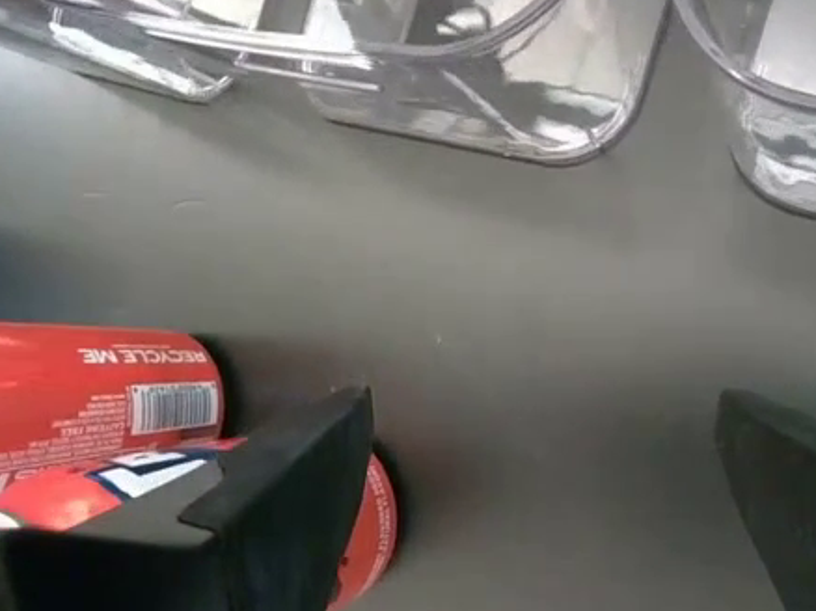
The lateral offset of the red soda can at column 66, row 494 from the gripper fingertips is 10.4 centimeters left.
In the pointing direction, the distance still to close between the jaws and the red soda can at column 66, row 494 is 1.3 centimeters.
In this camera frame, the fingers aim at the red soda can at column 66, row 494 once they move down.
